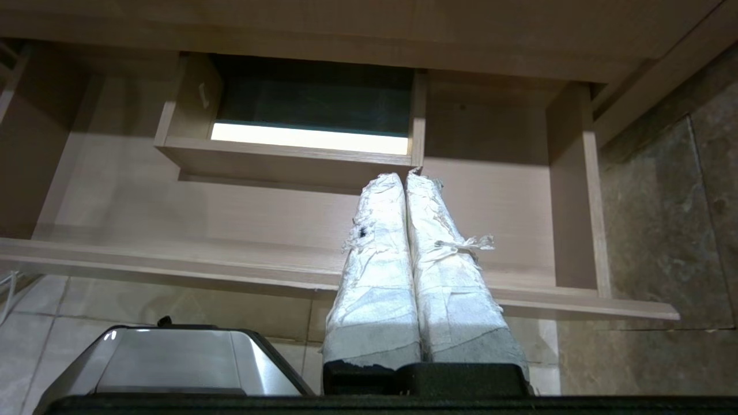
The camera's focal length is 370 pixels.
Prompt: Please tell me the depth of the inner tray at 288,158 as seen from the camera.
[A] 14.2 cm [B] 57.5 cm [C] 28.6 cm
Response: B

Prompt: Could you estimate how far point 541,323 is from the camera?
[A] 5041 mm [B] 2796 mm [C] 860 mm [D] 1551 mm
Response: C

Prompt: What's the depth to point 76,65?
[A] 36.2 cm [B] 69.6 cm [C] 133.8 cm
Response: B

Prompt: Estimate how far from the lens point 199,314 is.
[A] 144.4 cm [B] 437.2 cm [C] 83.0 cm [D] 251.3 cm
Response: C

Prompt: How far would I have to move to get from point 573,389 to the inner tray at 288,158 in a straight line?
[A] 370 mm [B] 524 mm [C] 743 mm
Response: C

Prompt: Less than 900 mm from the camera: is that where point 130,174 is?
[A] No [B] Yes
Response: B

